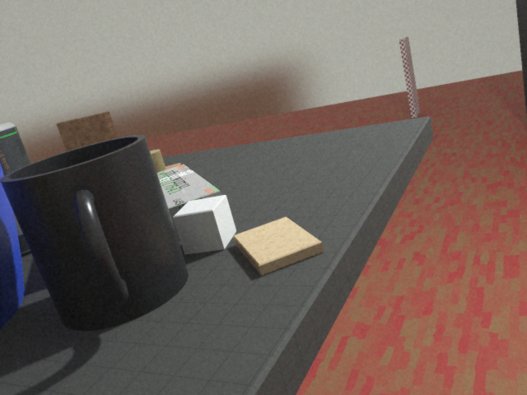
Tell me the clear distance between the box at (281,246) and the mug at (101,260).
39 millimeters
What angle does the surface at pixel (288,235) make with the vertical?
90°
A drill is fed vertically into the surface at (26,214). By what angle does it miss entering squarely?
90°
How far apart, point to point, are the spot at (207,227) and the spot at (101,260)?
119 millimeters
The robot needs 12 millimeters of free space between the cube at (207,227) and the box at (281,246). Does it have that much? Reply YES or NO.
NO
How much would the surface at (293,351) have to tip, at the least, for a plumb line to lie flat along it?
0°
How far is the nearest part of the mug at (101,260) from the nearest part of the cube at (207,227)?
11 millimeters
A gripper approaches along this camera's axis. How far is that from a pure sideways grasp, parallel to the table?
17°
